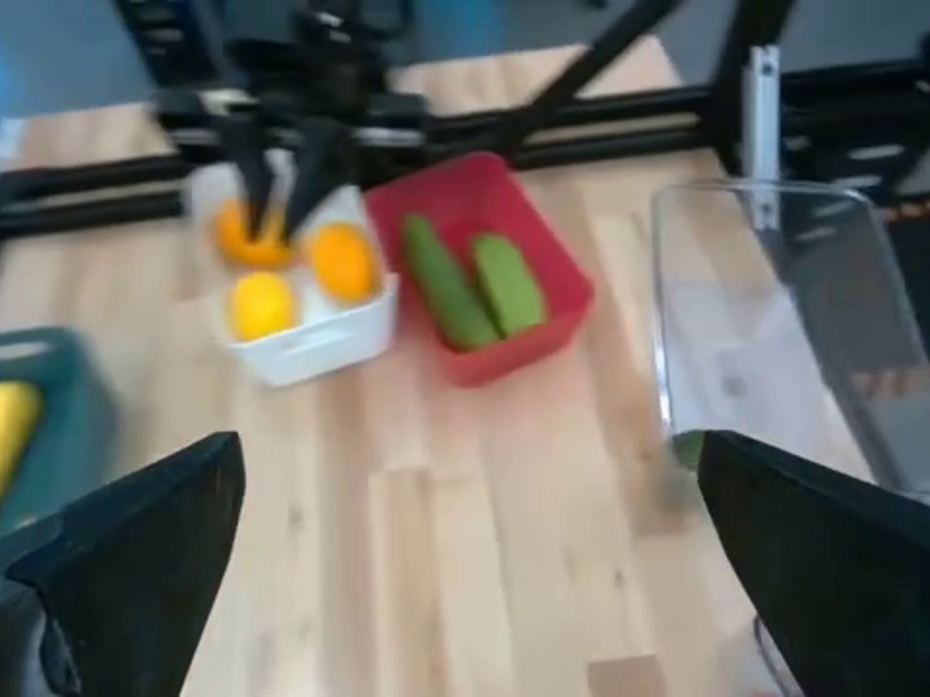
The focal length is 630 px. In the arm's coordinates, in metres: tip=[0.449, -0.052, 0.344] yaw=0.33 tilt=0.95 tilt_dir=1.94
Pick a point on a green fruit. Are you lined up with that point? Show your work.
Green fruit: pixel (454, 303)
Where the gripper would land if it went straight down: (467, 693)
Offset right in the image ≈ 0.002 m
Offset up in the image ≈ 0.272 m
Image right, in the arm's axes = (cos(yaw), sin(yaw)) = (cos(0.33), sin(0.33)) = (0.946, 0.324)
Image up, in the arm's axes = (-sin(yaw), cos(yaw)) = (-0.324, 0.946)
Move = offset right × image right + offset up × image up = 0.002 × (0.946, 0.324) + 0.272 × (-0.324, 0.946) = (-0.086, 0.258) m
Goal = tip + move = (0.449, -0.052) + (-0.086, 0.258) = (0.363, 0.206) m
Distance to move = √((-0.086)² + 0.258²) = 0.272 m
Lined up (within 0.02 m)? 0.272 ≥ 0.02, so no
